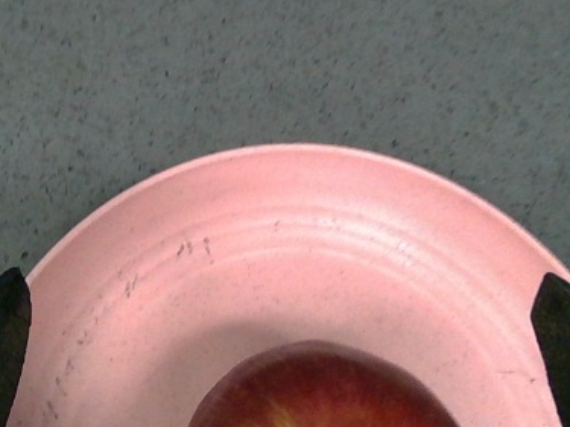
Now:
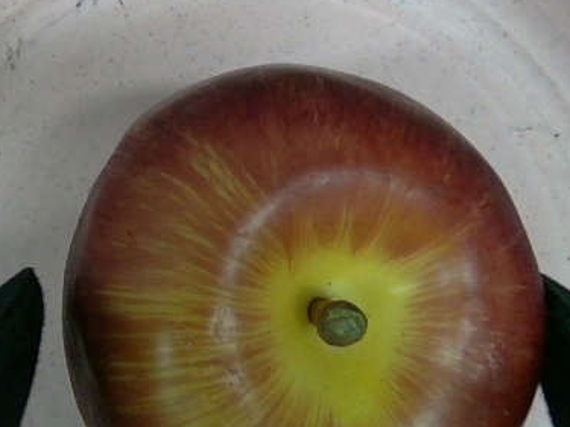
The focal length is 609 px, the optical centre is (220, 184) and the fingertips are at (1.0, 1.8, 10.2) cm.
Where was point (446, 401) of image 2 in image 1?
out of view
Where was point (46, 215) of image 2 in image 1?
[141, 410]
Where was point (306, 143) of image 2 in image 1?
[343, 413]
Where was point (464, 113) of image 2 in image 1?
[459, 355]
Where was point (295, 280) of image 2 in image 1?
out of view
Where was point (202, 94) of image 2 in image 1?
[279, 368]
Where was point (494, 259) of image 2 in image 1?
out of view
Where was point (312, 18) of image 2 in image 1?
[346, 273]
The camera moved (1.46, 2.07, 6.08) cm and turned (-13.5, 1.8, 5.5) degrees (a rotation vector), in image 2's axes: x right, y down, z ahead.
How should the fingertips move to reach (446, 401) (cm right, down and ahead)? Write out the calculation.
In image 1: out of view, so can't triangulate
Depth: about 8.3 cm
Right of the camera = (x - centre x) * depth / focal length = (446 - 220) * 8.3 / 609 = 3.1 cm
Down from the camera = (y - centre y) * depth / focal length = (401 - 184) * 8.3 / 609 = 3.0 cm
From the fingertips = (right, down, depth) - fingertips = (3.1, 3.0, 8.3) - (1.0, 1.8, 10.2) = (2.1, 1.2, -1.9) cm
Would the fingertips close on that exact spot? maybe
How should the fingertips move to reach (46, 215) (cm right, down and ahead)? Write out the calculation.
In image 1: (141, 410)
Lens distortion: small
With the camera's turn undone = (141, 410) rotated by (13.5, -1.8, -5.5) degrees = (141, 265)
Disparity in x = 141 - 46 = 95 px
Pixels from centre = 141 - 220 = -79 px
Depth = (focal length * move right - pixels from centre * move ahead) / disparity = (609 * 1.46 - (-79) * 6.08) / 95 = (889.14 - (-480.32)) / 95 = 1369.46 / 95 = 14.4 cm
Right of the camera = (x - centre x) * depth / focal length = (46 - 220) * 14.4 / 609 = -4.1 cm
Down from the camera = (y - centre y) * depth / focal length = (215 - 184) * 14.4 / 609 = 0.7 cm
From the fingertips = (right, down, depth) - fingertips = (-4.1, 0.7, 14.4) - (1.0, 1.8, 10.2) = (-5.1, -1.1, 4.2) cm
Would the fingertips close on that exact spot? no
